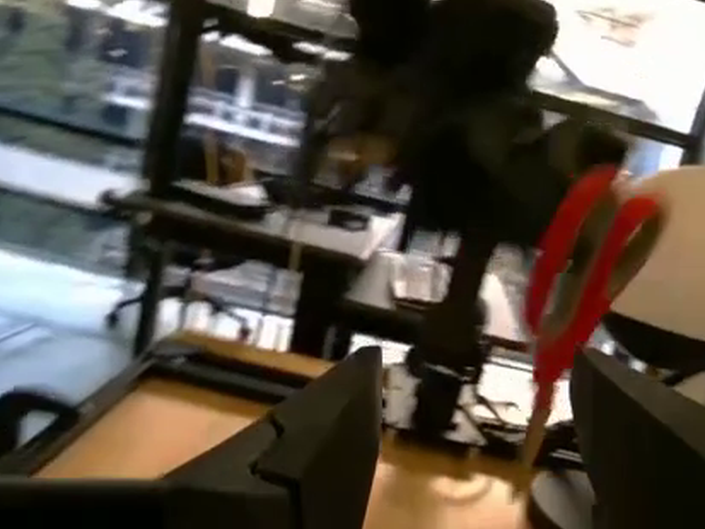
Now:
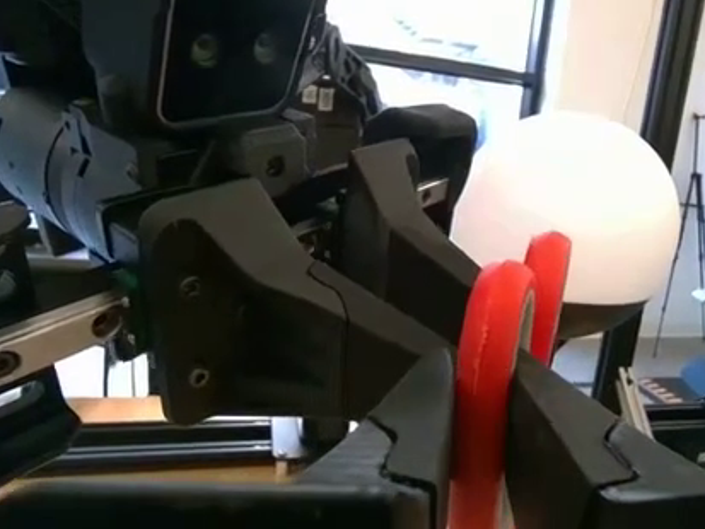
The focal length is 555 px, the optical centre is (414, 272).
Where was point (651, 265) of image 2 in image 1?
out of view
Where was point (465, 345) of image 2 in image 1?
moved
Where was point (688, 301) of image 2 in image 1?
out of view
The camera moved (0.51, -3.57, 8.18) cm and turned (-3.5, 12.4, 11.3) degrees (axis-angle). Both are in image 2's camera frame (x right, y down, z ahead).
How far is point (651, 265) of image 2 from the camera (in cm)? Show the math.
Match in image 1: out of view, so can't triangulate
Depth by eye: about 44.8 cm
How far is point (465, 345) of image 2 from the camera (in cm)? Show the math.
Match in image 1: it moved, so can't triangulate
Depth by eye: about 9.2 cm
